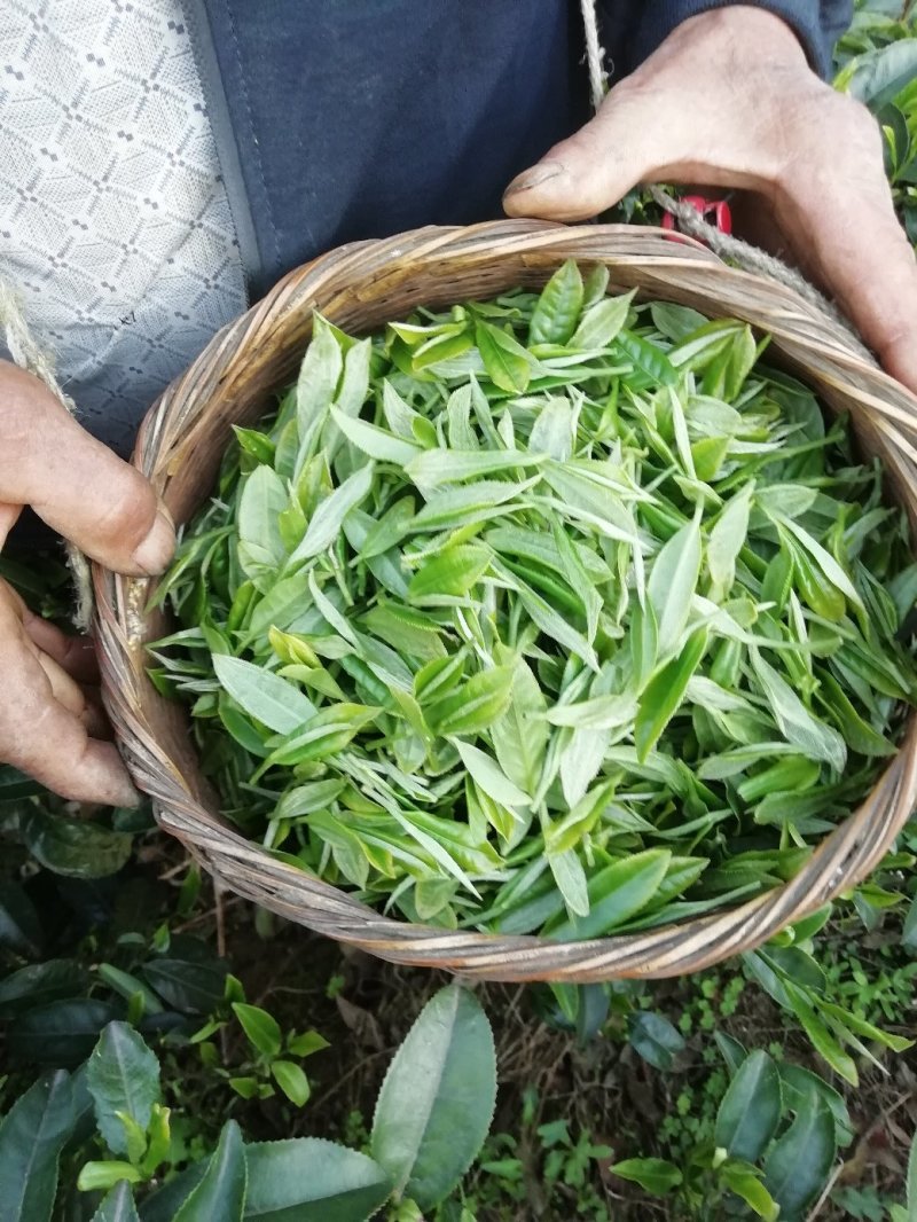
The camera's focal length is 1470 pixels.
The broad green leaf at (438, 1097) is roughly 2 in across.
The estimate for the length of the broad green leaf at (438, 1097) is 4 in.
The broad green leaf at (438, 1097) has a depth from the camera of 24 in.
